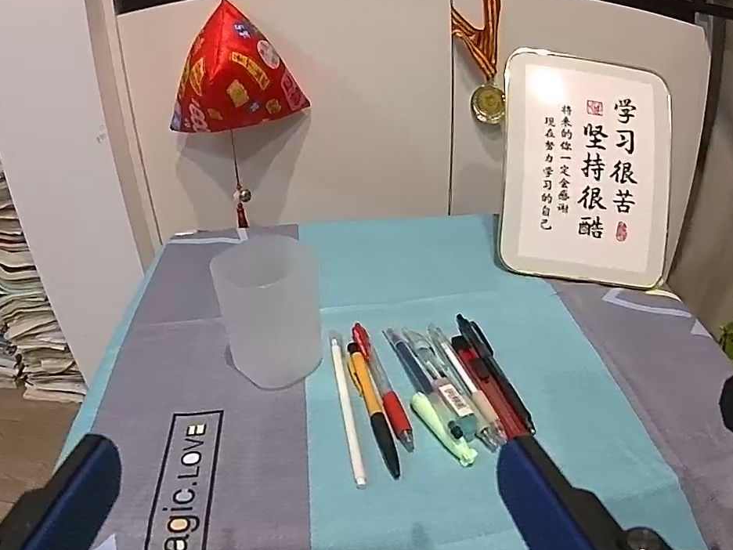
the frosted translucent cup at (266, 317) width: 0.071 metres.
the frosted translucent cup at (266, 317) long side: 0.115 metres.
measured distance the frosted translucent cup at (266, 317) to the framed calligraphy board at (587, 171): 0.366 metres.
